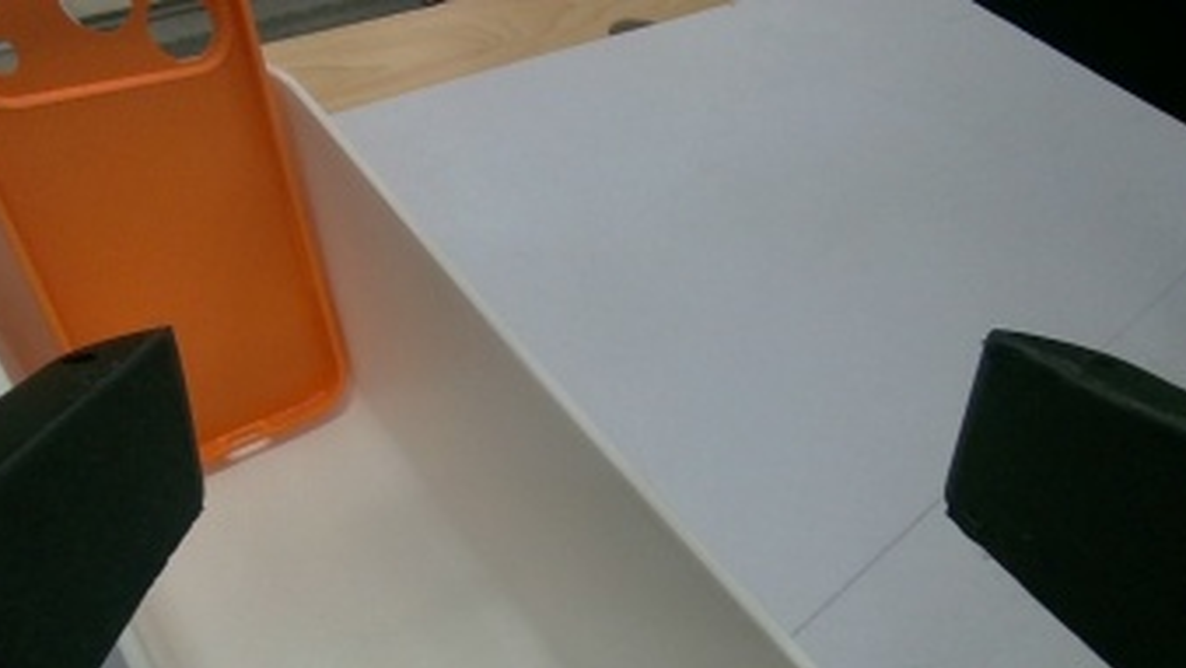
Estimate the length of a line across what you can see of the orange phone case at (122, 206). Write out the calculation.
True size ≈ 7.6 cm
Edges: (10, 253), (288, 137)
Apparent size = √((288 - 10)² + (253 - 137)²) = 301 px
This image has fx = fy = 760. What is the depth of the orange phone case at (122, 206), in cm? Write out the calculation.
Distance from the camera = focal length × true size / apparent size = 760 × 7.6 / 301 = 19.2 cm
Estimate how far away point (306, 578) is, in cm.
22.1
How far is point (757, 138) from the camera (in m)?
0.402
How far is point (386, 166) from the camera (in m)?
0.340
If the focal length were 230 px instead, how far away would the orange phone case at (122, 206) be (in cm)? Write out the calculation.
Distance from the camera = focal length × true size / apparent size = 230 × 7.6 / 301 = 5.8 cm
